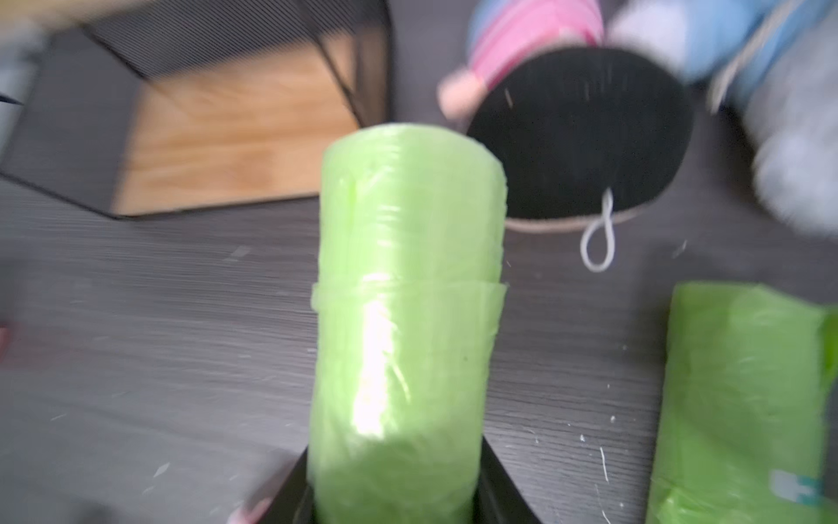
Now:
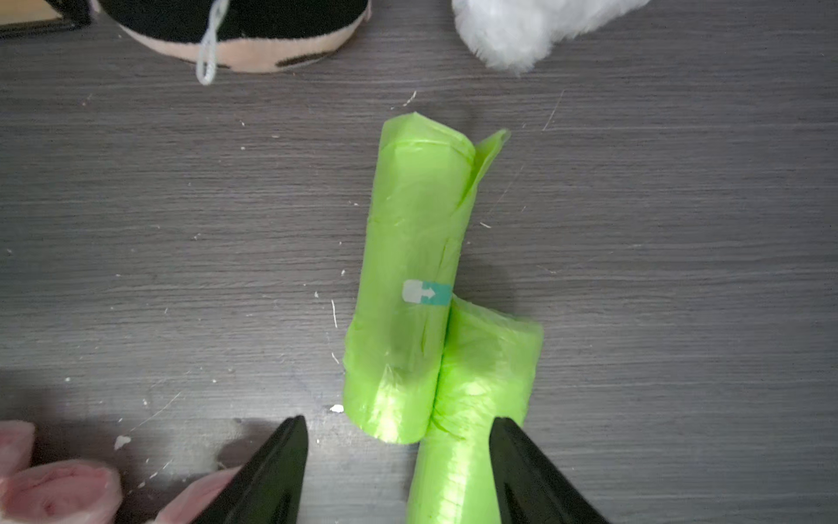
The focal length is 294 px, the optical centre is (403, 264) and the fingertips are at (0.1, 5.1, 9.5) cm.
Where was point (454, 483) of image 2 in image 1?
out of view
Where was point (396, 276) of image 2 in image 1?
[755, 461]
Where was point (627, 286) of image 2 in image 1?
out of view
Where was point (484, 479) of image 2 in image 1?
out of view
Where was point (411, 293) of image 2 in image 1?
[783, 487]
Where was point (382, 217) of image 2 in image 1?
[718, 386]
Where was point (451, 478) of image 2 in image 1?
out of view
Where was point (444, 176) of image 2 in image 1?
[803, 357]
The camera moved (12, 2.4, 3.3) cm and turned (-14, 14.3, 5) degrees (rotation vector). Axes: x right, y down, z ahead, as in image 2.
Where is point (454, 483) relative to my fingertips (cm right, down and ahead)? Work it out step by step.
Match in image 1: out of view, so can't triangulate
Estimated depth ~ 14.4 cm
Right of the camera ~ 2.5 cm
Down from the camera ~ 10.0 cm
From the fingertips = (right, down, depth) - fingertips = (2.5, 10.0, 14.4) - (0.1, 5.1, 9.5) = (2.4, 4.9, 4.9) cm
Between the fingers? no
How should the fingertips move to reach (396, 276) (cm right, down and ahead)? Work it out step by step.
Match in image 1: (755, 461)
Lens distortion: small
Corrected for the turn = (755, 461) rotated by (14, -14.3, -5) degrees = (602, 324)
Parallax in x = 602 - 396 = 206 px
Pixels from centre = 602 - 403 = 199 px
Depth = (focal length * move right - pixels from centre * move ahead) / parallax = (294 * 12 - 199 * 3.3) / 206 = (3528 - 656.7) / 206 = 2871.3 / 206 = 13.9 cm
Right of the camera = (x - centre x) * depth / focal length = (396 - 403) * 13.9 / 294 = -0.3 cm
Down from the camera = (y - centre y) * depth / focal length = (276 - 264) * 13.9 / 294 = 0.6 cm
From the fingertips = (right, down, depth) - fingertips = (-0.3, 0.6, 13.9) - (0.1, 5.1, 9.5) = (-0.4, -4.5, 4.4) cm
Between the fingers? no
